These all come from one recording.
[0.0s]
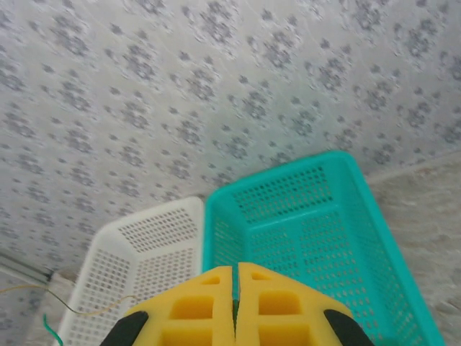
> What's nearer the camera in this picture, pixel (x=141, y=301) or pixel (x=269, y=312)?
Going with pixel (x=269, y=312).
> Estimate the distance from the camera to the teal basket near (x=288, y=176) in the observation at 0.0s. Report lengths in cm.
Around 48.7 cm.
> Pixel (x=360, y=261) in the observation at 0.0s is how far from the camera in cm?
43.0 cm or so.
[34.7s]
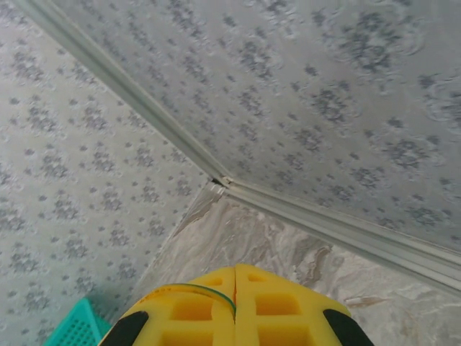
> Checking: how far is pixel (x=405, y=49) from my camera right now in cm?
Estimated at 18.0 cm.
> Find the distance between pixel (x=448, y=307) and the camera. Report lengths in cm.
Roughly 31.2 cm from the viewpoint.
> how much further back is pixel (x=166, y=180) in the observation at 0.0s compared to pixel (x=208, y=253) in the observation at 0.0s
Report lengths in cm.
Close to 9.3 cm.
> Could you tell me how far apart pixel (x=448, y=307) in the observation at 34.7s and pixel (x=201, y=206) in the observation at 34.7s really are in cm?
Around 48.4 cm, point to point.
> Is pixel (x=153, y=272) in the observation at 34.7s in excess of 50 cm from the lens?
Yes
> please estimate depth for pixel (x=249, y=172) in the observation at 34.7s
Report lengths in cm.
Roughly 62.1 cm from the viewpoint.
